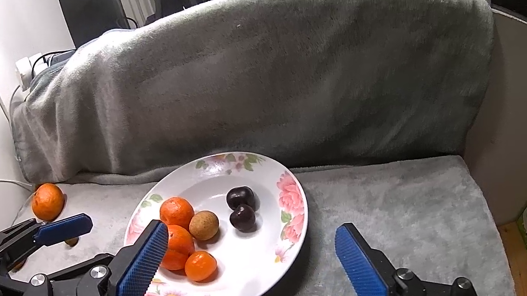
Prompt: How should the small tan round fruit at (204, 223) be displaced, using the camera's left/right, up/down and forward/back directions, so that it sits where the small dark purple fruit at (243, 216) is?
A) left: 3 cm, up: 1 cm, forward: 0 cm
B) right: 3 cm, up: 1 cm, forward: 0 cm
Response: B

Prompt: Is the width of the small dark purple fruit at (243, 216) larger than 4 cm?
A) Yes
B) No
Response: B

